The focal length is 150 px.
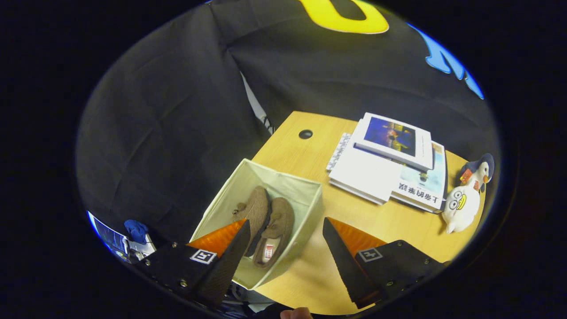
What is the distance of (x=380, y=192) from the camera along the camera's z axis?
0.290 m

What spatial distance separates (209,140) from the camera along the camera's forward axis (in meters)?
0.754

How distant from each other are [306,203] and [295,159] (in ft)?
0.698

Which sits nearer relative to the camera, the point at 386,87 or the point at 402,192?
the point at 402,192

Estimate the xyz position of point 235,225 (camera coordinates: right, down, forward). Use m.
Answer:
(-0.051, 0.067, 0.123)

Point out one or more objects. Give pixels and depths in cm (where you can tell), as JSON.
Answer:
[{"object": "open cream fabric storage box", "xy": [305, 202]}, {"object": "light wooden table", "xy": [398, 222], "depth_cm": 28.3}]

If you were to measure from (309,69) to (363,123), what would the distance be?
354 millimetres

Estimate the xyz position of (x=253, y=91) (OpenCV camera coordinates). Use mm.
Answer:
(-231, -553, 824)

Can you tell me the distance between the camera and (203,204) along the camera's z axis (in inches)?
33.72

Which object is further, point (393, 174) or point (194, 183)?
point (194, 183)

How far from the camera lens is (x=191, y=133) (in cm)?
65.1

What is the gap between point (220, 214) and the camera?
0.993ft

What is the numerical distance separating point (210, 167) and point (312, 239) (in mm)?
772

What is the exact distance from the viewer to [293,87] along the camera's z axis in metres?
0.617

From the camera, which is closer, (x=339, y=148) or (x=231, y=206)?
(x=231, y=206)

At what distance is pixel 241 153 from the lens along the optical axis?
962mm

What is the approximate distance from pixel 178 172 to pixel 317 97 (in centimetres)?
86.8

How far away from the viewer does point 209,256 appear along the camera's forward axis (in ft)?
0.206
